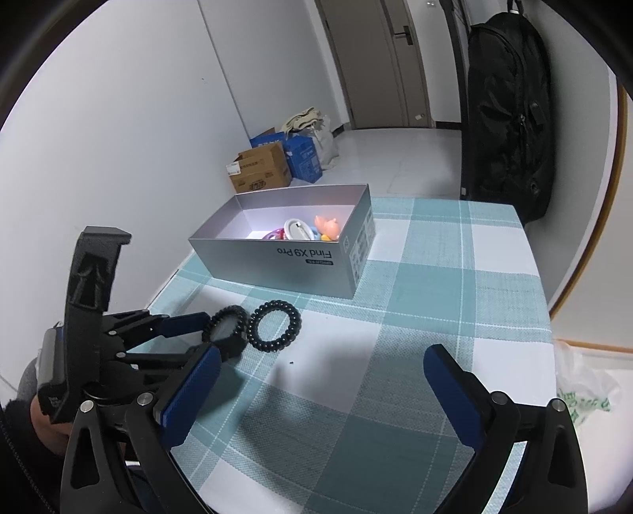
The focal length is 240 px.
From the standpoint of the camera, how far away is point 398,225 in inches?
10.52

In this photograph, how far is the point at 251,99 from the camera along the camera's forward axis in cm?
113.7

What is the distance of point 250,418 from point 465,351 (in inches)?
6.37

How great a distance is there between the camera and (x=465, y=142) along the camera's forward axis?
0.74 m

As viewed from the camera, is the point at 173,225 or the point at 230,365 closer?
the point at 230,365

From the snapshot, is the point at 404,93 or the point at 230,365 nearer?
the point at 230,365

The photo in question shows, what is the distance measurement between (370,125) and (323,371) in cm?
257.9

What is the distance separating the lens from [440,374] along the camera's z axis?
83 mm

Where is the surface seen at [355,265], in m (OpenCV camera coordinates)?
(0.027, -0.008, 0.205)

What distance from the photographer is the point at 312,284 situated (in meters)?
0.21

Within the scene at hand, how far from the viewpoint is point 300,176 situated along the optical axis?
1.28m

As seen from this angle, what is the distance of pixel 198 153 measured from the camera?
946mm

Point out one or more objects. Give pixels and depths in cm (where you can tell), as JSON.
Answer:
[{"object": "black backpack", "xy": [510, 119]}, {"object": "plastic bag", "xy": [582, 388]}, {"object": "table", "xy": [435, 316], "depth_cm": 17.3}, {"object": "open silver box", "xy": [301, 269], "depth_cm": 20.3}]

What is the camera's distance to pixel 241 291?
252mm

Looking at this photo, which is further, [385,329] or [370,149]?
[370,149]

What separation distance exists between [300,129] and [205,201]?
2.300 feet

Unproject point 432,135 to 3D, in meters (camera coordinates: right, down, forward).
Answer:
(0.949, -1.214, 1.717)

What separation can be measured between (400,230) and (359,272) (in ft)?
0.27
